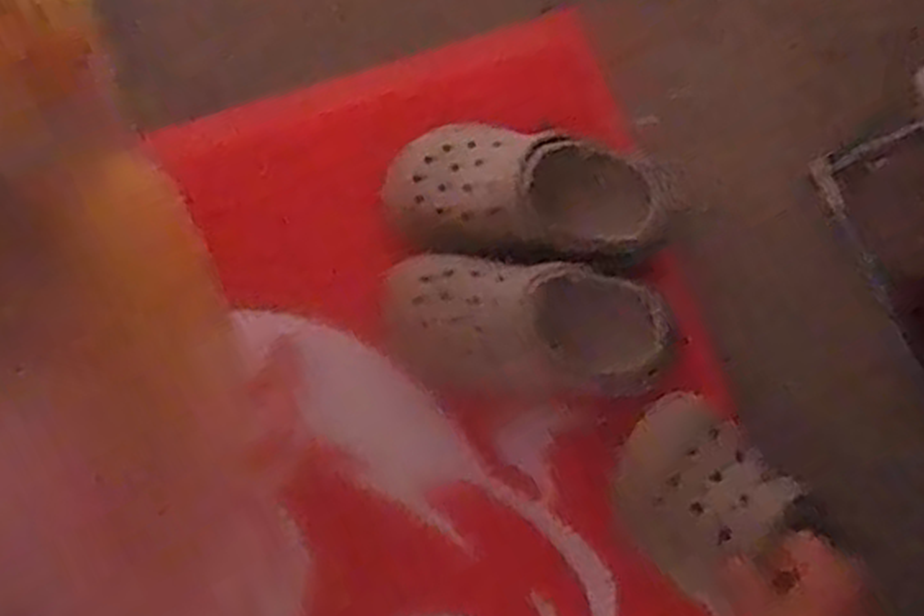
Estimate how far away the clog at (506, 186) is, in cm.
64.3
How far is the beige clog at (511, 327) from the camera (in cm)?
62.1
